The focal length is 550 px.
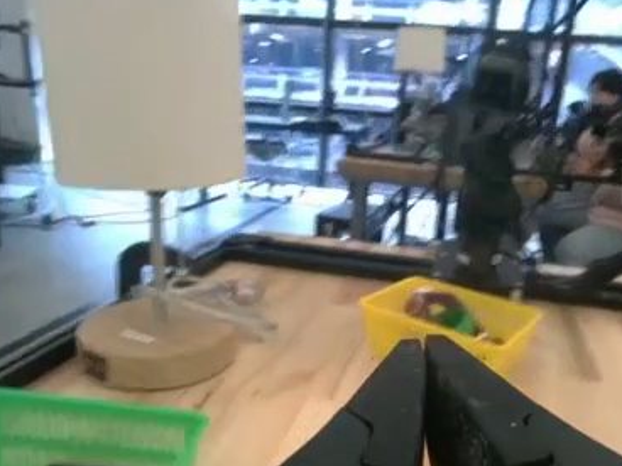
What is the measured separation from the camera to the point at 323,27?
460.1 centimetres

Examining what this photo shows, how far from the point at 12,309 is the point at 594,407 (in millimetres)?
2920

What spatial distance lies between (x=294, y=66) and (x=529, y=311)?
4464 mm

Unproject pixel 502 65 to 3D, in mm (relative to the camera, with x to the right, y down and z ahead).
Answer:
(203, -178, 567)

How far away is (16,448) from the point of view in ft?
1.186

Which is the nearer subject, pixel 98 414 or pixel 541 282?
pixel 98 414

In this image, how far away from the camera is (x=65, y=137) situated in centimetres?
43.3

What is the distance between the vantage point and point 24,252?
367.4 cm

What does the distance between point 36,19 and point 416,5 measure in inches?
174.11

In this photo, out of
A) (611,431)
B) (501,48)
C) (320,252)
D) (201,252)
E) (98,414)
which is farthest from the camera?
(320,252)

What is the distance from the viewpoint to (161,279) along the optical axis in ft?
1.712

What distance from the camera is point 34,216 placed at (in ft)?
14.709

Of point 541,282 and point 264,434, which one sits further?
point 541,282

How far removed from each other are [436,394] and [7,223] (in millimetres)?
4796

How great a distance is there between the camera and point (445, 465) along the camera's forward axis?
0.270 feet

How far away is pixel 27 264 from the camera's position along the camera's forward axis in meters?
3.467

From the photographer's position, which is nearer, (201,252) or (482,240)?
(482,240)

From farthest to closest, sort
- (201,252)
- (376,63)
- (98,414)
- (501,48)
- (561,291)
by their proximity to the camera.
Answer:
(376,63), (201,252), (561,291), (501,48), (98,414)

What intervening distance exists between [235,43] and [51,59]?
5.41 inches

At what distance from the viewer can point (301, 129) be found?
15.746ft

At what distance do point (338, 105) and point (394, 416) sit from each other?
4729 millimetres

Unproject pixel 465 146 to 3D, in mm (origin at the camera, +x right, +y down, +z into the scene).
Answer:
(158, -88, 546)

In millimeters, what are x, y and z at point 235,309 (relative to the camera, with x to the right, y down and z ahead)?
(-77, 82, 588)
